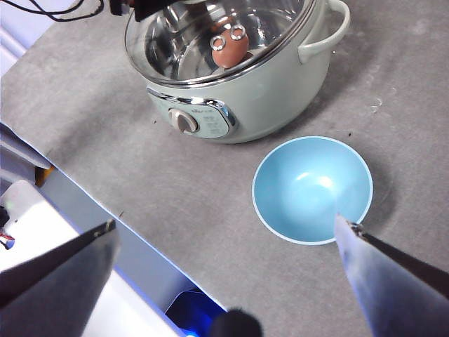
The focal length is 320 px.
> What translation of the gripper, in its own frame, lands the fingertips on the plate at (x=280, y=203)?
right: 6.0 cm, down: 10.0 cm, forward: 21.2 cm
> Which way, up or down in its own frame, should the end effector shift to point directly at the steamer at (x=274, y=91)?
up
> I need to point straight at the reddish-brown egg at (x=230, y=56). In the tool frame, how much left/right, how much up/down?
right: 0.1 cm, up: 5.8 cm
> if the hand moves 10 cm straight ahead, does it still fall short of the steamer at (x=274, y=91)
yep
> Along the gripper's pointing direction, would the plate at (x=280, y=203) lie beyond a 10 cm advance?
yep
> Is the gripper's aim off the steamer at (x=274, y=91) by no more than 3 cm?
nope
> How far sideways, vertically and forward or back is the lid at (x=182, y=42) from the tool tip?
left: 6.8 cm, up: 7.5 cm, forward: 38.3 cm
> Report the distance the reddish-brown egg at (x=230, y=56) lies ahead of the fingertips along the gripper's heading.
about 32.9 cm
